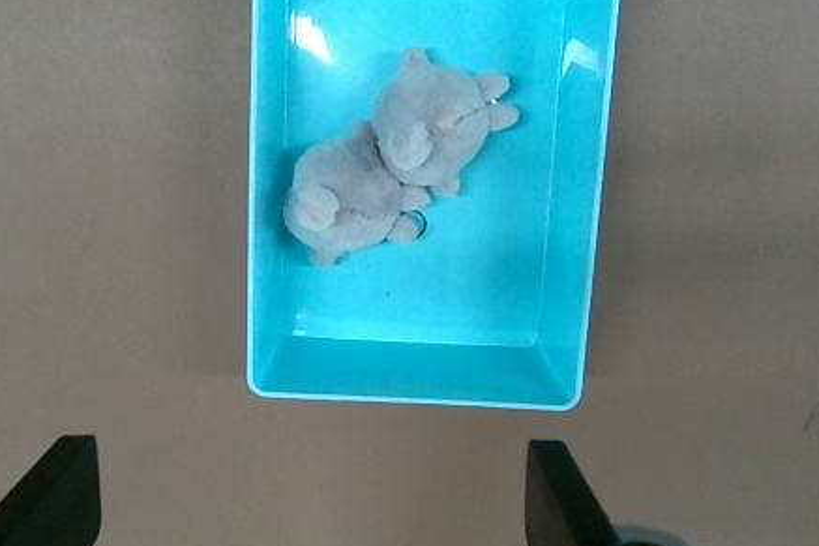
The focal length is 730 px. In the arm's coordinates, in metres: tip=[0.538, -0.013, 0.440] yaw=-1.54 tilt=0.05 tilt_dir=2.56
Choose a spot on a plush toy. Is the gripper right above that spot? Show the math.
Plush toy: at (437, 113)
Going straight down, the gripper lands at: (360, 222)
Error right in the picture ≈ 0.056 m
Error up in the picture ≈ 0.079 m
Picture right, in the arm's axes = (cos(yaw), sin(yaw)) = (cos(-1.54), sin(-1.54)) = (0.031, -1.000)
Picture up, in the arm's axes = (-sin(yaw), cos(yaw)) = (1.000, 0.031)
Move = error right × picture right + error up × picture up = 0.056 × (0.031, -1.000) + 0.079 × (1.000, 0.031) = (0.081, -0.054) m
Target = tip + move = (0.538, -0.013) + (0.081, -0.054) = (0.619, -0.067) m
Distance to move = √(0.081² + (-0.054)²) = 0.097 m
Lined up (within 0.02 m)? 0.097 ≥ 0.02, so no
